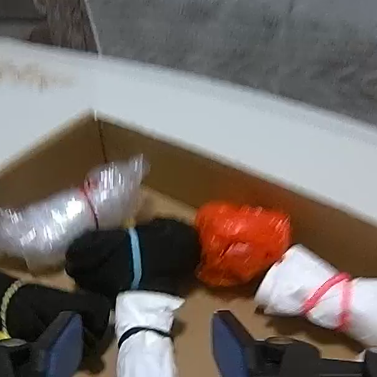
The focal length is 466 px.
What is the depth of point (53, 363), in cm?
10.7
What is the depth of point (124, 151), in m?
0.308
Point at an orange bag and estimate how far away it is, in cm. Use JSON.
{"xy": [242, 244], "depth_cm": 22.7}
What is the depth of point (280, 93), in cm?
100.7
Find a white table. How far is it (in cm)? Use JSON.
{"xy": [1, 113], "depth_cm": 41.9}
